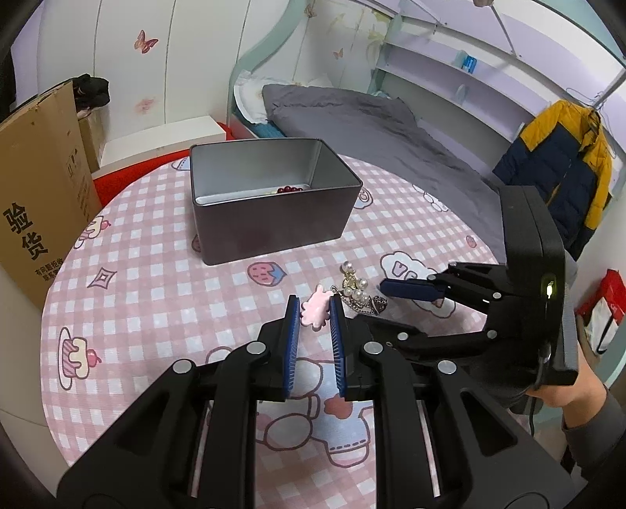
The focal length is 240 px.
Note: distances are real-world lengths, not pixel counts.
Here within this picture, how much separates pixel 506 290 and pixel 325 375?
14.6 centimetres

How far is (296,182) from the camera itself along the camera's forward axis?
28.9cm

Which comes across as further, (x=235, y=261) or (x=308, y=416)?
(x=235, y=261)

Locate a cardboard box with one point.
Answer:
(39, 188)

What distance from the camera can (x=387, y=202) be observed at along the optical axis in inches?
12.61

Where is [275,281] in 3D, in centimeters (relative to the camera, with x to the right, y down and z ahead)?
(-3.3, 3.3, 19.8)

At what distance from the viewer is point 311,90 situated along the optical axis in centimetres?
111.7

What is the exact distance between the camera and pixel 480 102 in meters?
1.05

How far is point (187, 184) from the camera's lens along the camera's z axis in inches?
10.00

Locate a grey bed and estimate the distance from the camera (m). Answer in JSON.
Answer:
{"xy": [372, 129], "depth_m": 1.075}

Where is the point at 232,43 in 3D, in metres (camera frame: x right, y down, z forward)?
(-0.435, -1.040, 0.899)

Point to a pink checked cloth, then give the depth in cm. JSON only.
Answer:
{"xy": [137, 282], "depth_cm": 16.1}

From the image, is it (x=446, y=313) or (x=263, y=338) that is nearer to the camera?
(x=263, y=338)

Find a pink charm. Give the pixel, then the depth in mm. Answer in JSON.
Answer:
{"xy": [316, 311], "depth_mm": 122}

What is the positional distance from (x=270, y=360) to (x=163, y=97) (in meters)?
1.37

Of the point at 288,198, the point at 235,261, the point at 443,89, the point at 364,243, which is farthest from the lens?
the point at 443,89

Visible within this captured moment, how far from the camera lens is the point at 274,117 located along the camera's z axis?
3.329 feet

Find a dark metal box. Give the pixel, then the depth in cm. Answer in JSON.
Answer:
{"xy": [270, 204], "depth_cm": 17.4}

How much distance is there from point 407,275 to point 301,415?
16.8 centimetres

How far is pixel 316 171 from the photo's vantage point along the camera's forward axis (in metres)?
0.28

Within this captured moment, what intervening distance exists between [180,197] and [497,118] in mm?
1620

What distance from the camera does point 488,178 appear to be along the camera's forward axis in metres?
1.20
